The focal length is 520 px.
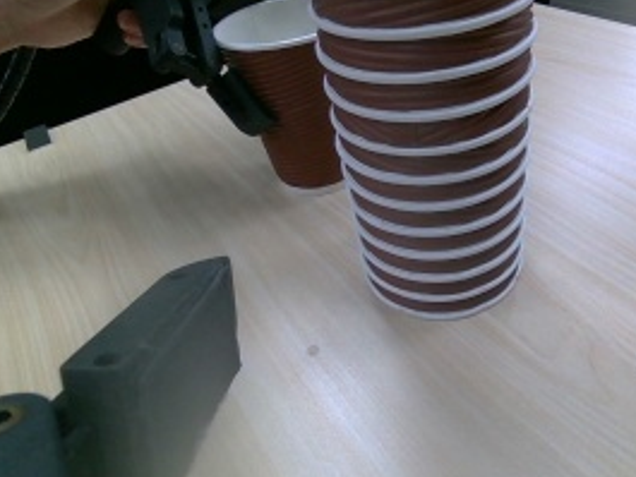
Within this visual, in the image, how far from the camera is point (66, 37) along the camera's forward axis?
0.34m

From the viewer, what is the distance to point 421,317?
259mm

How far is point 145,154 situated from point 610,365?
1.283 feet

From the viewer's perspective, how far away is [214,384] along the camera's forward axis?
0.09 m

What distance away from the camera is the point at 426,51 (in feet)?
0.57

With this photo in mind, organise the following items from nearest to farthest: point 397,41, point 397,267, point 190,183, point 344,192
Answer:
point 397,41 < point 397,267 < point 344,192 < point 190,183

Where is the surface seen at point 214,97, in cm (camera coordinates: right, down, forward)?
(-5.9, -8.3, 31.9)

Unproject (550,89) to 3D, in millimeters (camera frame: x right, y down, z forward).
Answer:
(193, -124, 412)

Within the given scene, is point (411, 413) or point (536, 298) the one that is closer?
point (411, 413)

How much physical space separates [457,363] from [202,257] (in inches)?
6.94

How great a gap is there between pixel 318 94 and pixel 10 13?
173 millimetres

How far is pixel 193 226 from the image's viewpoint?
14.42 inches

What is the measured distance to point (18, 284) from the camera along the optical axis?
0.36m

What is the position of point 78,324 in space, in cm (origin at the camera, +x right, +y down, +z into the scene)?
(-13.4, 4.9, 31.6)

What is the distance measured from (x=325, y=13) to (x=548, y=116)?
26.0 cm

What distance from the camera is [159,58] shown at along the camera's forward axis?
0.968ft

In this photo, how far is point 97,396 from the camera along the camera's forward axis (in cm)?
6.7

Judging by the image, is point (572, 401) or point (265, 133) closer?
point (572, 401)

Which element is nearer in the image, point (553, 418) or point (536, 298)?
point (553, 418)

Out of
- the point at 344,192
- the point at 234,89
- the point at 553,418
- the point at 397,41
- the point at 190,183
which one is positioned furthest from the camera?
the point at 190,183

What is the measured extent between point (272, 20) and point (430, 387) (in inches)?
9.89

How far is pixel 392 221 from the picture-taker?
0.23 metres

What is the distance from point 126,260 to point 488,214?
23.7 centimetres
